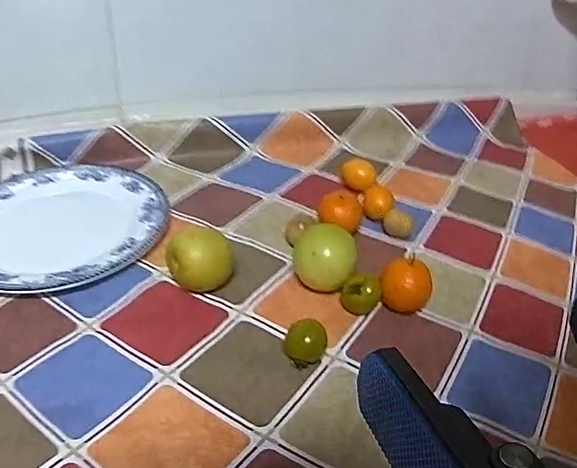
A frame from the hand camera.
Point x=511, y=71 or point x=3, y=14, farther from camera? Point x=511, y=71.
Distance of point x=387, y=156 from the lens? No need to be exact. Approx. 594 mm.
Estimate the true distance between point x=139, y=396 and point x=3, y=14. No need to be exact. Approx. 436 mm.
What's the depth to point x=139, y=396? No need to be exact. Approx. 284 mm.
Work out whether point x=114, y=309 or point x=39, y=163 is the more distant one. Point x=39, y=163.
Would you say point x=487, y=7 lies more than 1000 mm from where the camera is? No.
